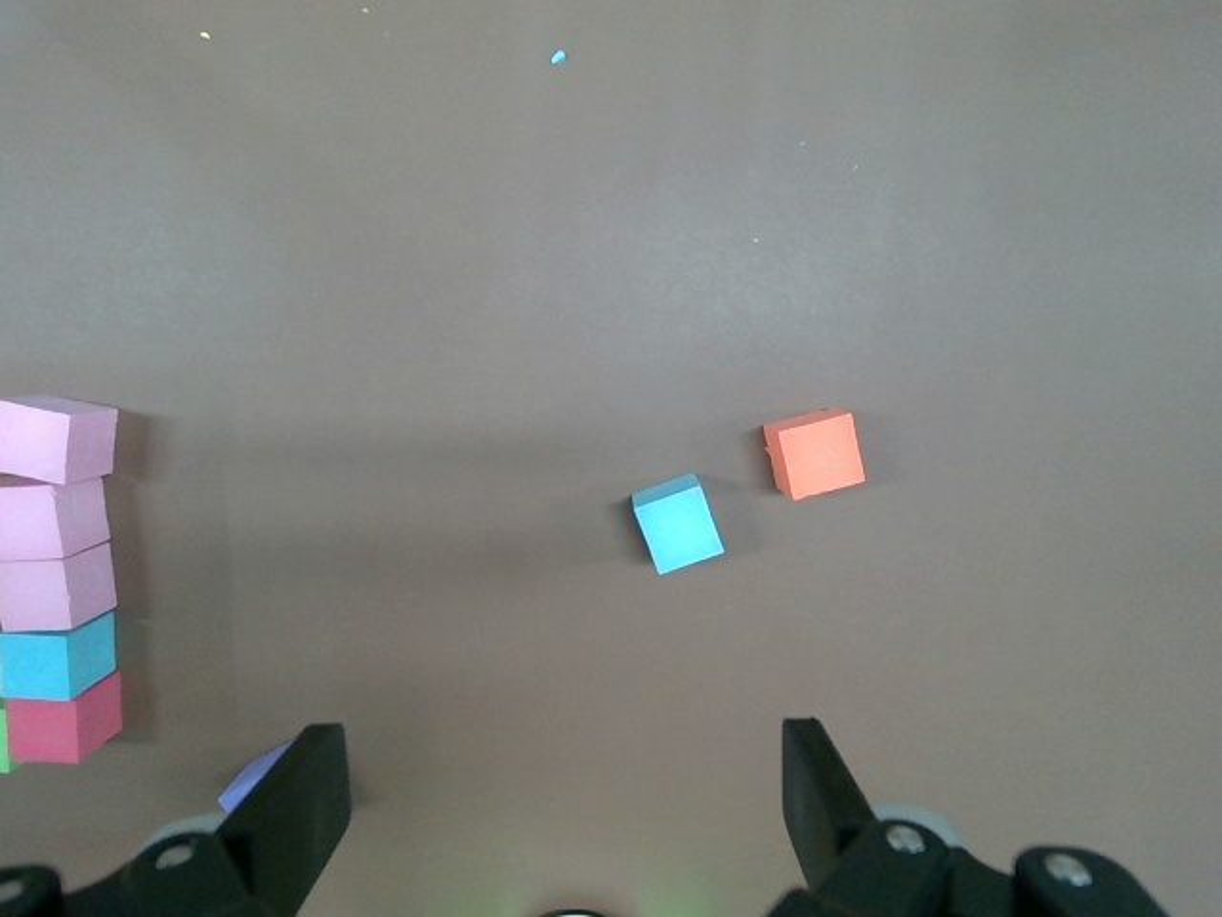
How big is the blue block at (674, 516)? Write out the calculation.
True size ≈ 7.1 cm
Edge pixels: (662, 483), (691, 562)
Size in the image = √((691 - 662)² + (562 - 483)²) = 84 px
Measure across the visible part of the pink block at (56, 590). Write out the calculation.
True size ≈ 6.1 cm
Edge pixels: (50, 560), (64, 629)
Size in the image = √((64 - 50)² + (629 - 560)²) = 70 px
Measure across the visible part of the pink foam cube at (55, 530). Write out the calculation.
True size ≈ 6.1 cm
Edge pixels: (55, 486), (55, 558)
Size in the image = 558 - 486 = 72 px
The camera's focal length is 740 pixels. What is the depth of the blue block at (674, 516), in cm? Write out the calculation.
Depth = focal length × true size / size in the image = 740 × 7.1 / 84 = 62.5 cm
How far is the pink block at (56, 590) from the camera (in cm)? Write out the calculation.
Depth = focal length × true size / size in the image = 740 × 6.1 / 70 = 64.5 cm
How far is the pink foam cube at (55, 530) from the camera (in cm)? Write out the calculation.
Depth = focal length × true size / size in the image = 740 × 6.1 / 72 = 62.7 cm
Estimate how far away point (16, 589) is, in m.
0.61
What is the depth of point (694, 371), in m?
0.65
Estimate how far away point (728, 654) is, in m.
0.69
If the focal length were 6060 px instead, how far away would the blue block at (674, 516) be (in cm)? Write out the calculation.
Depth = focal length × true size / size in the image = 6060 × 7.1 / 84 = 512.2 cm
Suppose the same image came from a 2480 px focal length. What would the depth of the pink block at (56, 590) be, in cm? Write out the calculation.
Depth = focal length × true size / size in the image = 2480 × 6.1 / 70 = 216.1 cm
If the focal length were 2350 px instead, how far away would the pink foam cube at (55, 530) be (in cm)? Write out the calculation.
Depth = focal length × true size / size in the image = 2350 × 6.1 / 72 = 199.1 cm
